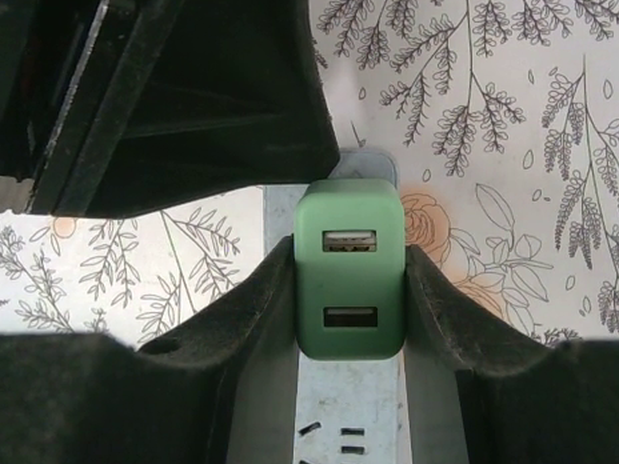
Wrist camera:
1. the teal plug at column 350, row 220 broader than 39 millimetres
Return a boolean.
false
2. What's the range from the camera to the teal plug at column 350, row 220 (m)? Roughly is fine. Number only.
0.12
